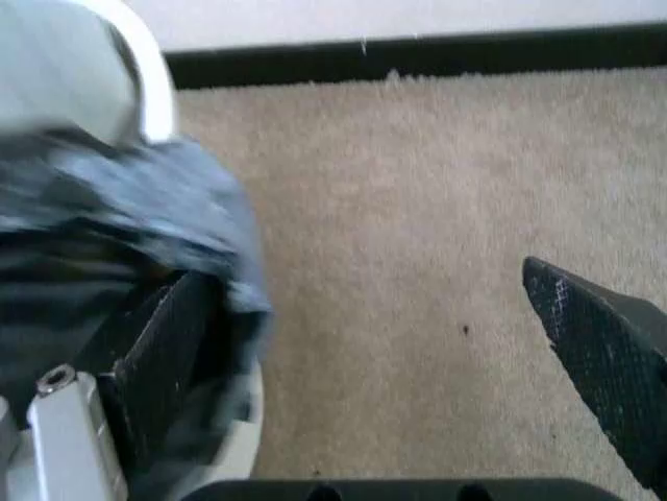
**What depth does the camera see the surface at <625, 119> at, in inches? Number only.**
19

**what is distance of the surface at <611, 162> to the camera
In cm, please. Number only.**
44

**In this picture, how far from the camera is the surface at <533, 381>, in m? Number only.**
0.34

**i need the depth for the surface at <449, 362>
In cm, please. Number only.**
36

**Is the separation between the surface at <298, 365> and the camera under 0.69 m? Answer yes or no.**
Yes.

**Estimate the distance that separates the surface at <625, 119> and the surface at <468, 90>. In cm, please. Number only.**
21

